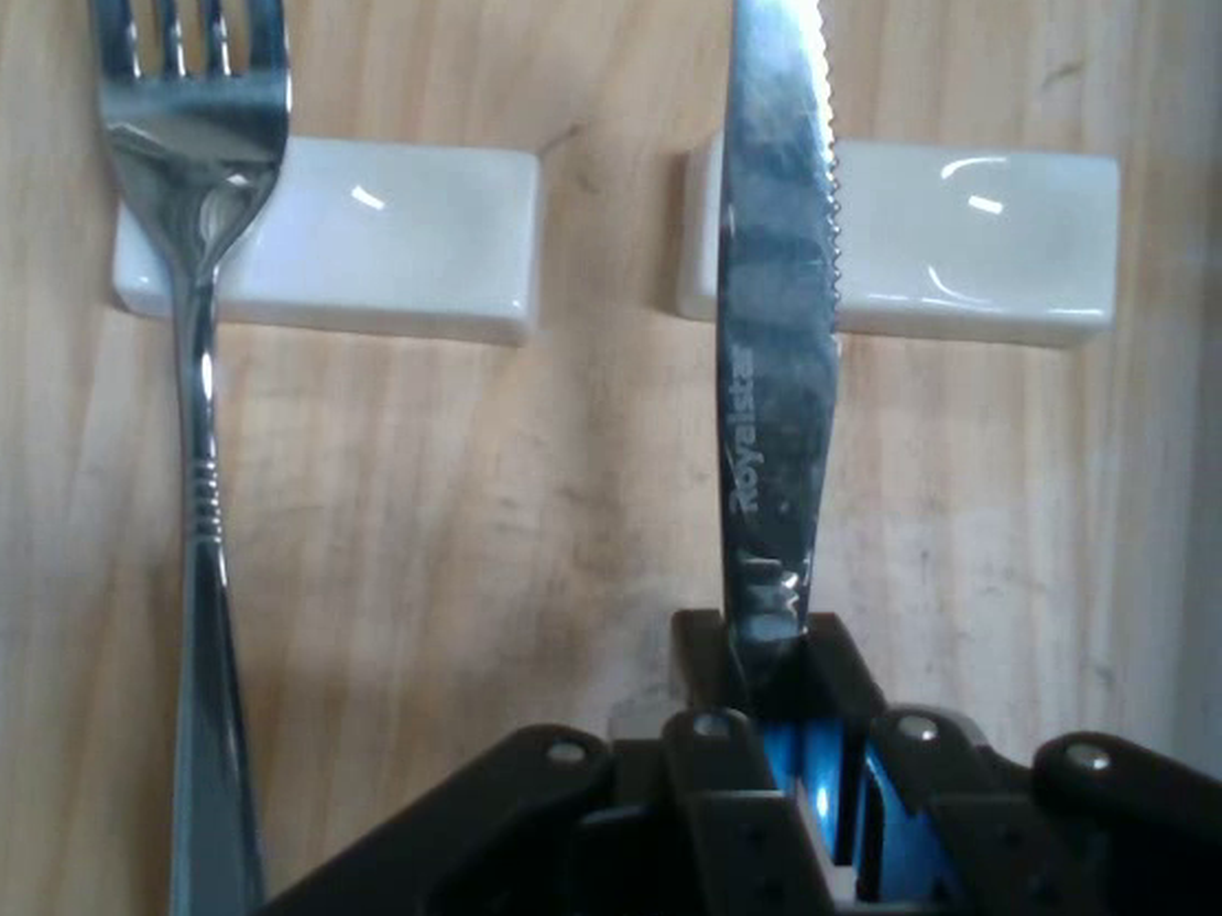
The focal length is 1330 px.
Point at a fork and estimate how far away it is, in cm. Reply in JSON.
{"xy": [197, 142], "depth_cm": 23.5}
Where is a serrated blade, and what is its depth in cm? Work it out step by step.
Position in the image: (778, 360)
Opposite edges: (718, 310), (833, 310)
Apparent span = 833 - 718 = 115 px
Actual span: about 1.4 cm
Depth = focal length * actual span / apparent span = 1330 * 1.4 / 115 = 16.2 cm
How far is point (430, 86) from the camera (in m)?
0.260
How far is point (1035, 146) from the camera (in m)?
0.259
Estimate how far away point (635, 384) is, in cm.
25.3
